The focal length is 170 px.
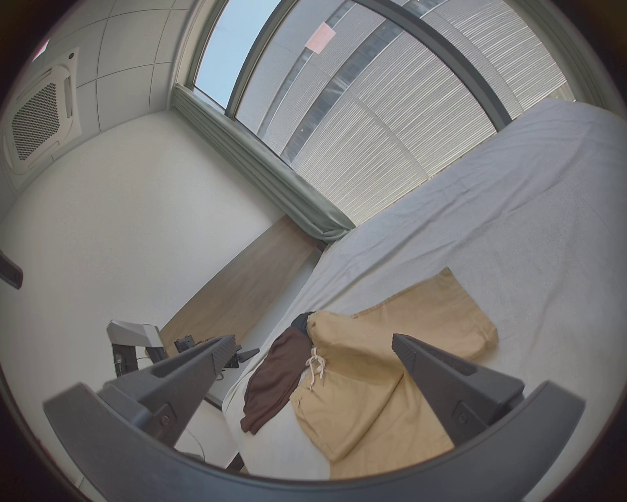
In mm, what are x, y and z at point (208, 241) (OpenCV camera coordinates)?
(-736, -67, 1068)

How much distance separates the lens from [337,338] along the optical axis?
0.381 metres

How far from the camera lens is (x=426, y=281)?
0.375 m

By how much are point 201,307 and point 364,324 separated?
2.945 feet

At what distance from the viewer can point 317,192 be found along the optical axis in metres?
1.332

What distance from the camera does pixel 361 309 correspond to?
0.515m

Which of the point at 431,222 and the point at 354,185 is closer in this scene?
the point at 431,222

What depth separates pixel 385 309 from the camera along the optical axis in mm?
428

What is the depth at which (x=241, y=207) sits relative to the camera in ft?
4.352

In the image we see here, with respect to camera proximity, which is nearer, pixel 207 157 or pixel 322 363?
pixel 322 363

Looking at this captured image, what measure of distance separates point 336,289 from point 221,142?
5.303 feet

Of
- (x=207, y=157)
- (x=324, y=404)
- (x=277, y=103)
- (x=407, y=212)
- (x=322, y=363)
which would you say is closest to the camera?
(x=324, y=404)

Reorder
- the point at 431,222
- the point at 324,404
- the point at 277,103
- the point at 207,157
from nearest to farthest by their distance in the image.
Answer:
the point at 324,404 < the point at 431,222 < the point at 277,103 < the point at 207,157

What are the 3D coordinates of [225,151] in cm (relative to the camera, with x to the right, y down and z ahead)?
(-83.6, -94.2, 135.3)

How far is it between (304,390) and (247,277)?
2.712 feet

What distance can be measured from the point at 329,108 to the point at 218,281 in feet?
4.575

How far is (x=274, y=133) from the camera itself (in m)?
1.256

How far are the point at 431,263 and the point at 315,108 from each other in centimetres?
127.2

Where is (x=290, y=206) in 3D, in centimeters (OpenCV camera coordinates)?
(-19.2, -37.3, 138.2)

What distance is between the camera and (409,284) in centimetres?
42.3

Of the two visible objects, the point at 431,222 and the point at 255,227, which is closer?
the point at 431,222

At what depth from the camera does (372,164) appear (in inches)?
43.08

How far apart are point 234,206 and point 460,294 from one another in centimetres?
147.2
